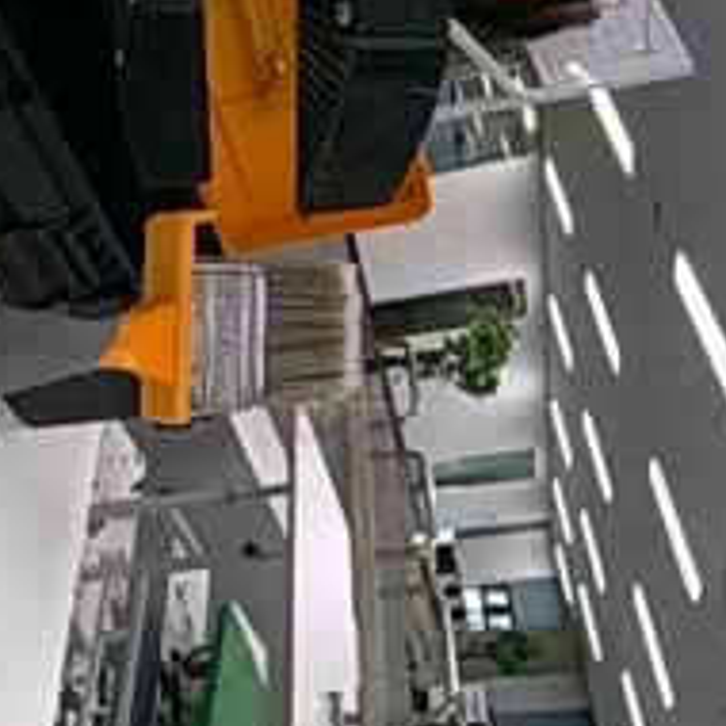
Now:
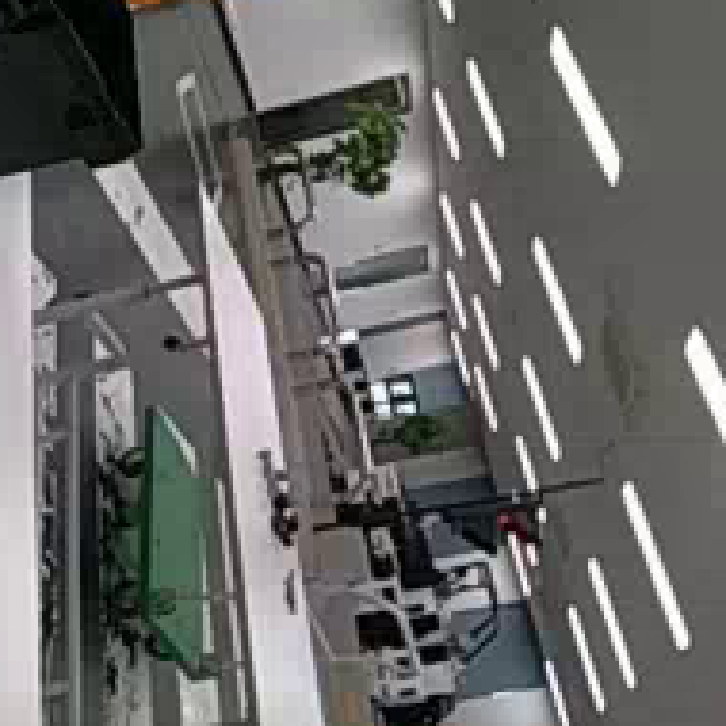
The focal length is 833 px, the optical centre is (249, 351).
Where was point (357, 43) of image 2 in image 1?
[475, 248]
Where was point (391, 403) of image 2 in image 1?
[485, 613]
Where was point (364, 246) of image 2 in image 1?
[468, 445]
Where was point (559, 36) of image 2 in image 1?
[683, 262]
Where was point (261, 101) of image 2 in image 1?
[376, 292]
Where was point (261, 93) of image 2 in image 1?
[377, 285]
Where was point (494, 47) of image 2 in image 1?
[613, 265]
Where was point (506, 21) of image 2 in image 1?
[627, 242]
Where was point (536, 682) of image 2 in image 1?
out of view
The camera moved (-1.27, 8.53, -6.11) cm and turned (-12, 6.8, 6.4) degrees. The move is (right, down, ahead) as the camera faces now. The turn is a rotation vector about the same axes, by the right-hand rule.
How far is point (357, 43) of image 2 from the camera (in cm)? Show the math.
In image 1: (475, 248)
Lens distortion: small
Corrected for the turn = (475, 248) rotated by (12, -6.8, -6.4) degrees = (357, 48)
Shift in y = 48 − 43 = 5 px, too small to triangulate
Depth by eye ≈ 938.9 cm
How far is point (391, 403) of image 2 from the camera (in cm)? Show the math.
In image 1: (485, 613)
Lens distortion: small
Corrected for the turn = (485, 613) rotated by (12, -6.8, -6.4) degrees = (391, 406)
Shift in y = 406 − 403 = 3 px, too small to triangulate
Depth by eye ≈ 1164.2 cm
